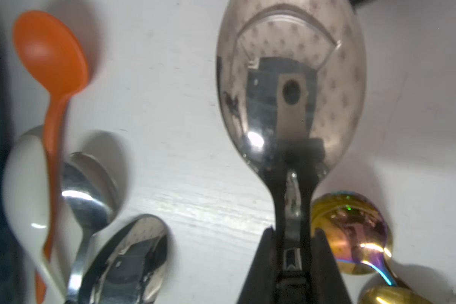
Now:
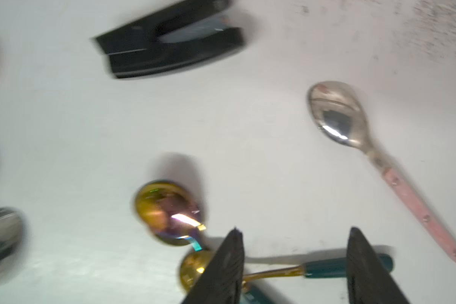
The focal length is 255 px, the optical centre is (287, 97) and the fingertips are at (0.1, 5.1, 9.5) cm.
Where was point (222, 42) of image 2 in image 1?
out of view
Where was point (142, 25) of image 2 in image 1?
out of view
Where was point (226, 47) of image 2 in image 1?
out of view
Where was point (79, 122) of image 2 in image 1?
[211, 102]
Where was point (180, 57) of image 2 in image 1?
out of view
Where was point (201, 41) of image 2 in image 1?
out of view
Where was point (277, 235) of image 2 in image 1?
out of view
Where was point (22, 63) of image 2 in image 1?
[132, 30]
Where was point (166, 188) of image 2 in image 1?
[345, 203]
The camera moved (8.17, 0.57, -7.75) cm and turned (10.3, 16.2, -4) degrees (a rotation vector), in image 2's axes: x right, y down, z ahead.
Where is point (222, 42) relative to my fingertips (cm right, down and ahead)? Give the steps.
Match in image 1: out of view, so can't triangulate
Depth ≈ 20.1 cm
Right of the camera ≈ -5.1 cm
Down from the camera ≈ -4.1 cm
From the fingertips = (right, down, depth) - fingertips = (-5.1, -4.1, 20.1) - (0.1, 5.1, 9.5) = (-5.2, -9.2, 10.6) cm
Would closing now pinch that exact spot? no
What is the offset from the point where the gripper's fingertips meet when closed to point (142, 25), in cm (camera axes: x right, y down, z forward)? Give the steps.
Match in image 1: out of view, so can't triangulate
Depth ≈ 18.7 cm
Right of the camera ≈ -10.7 cm
Down from the camera ≈ -5.0 cm
From the fingertips = (right, down, depth) - fingertips = (-10.7, -5.0, 18.7) - (0.1, 5.1, 9.5) = (-10.8, -10.1, 9.2) cm
Would closing now pinch that exact spot? no
